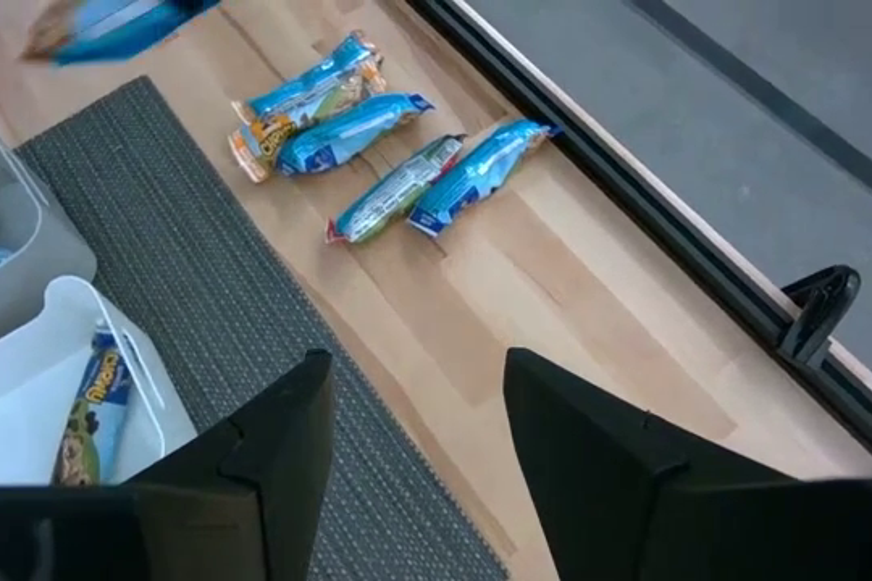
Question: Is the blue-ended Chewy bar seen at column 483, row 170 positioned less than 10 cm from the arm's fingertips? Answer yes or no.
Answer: No.

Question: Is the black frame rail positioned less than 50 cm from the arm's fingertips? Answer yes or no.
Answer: Yes.

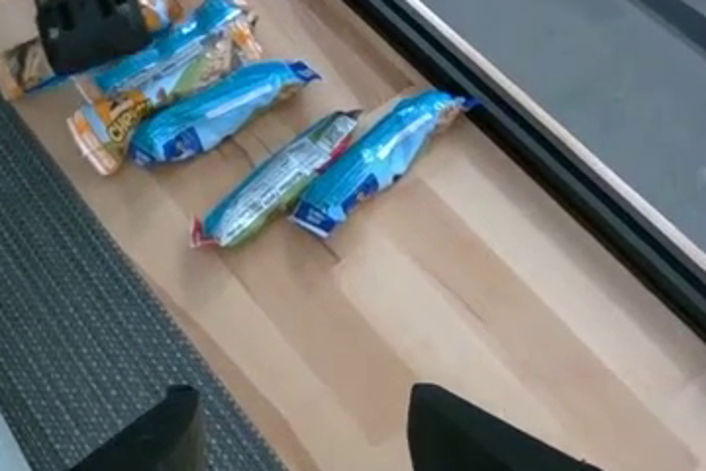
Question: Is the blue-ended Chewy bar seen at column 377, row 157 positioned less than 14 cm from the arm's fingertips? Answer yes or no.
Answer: No.

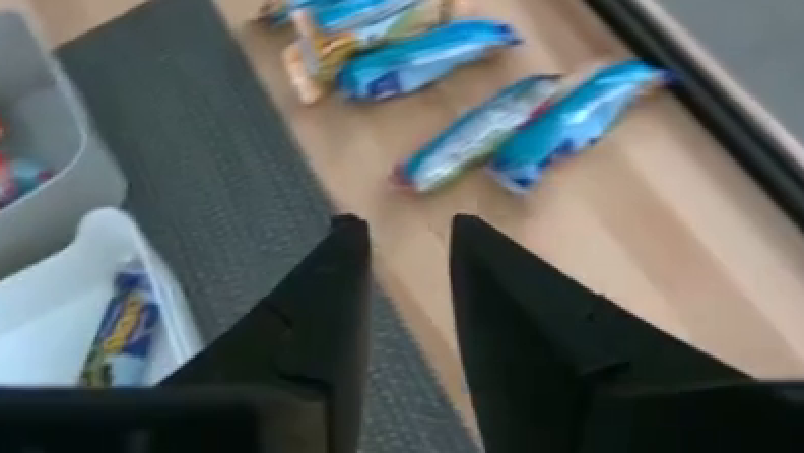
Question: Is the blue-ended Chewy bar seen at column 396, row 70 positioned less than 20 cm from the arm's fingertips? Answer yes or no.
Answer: No.

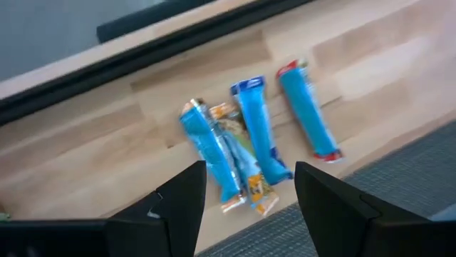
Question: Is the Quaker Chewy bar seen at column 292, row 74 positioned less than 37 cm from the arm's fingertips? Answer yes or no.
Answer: Yes.

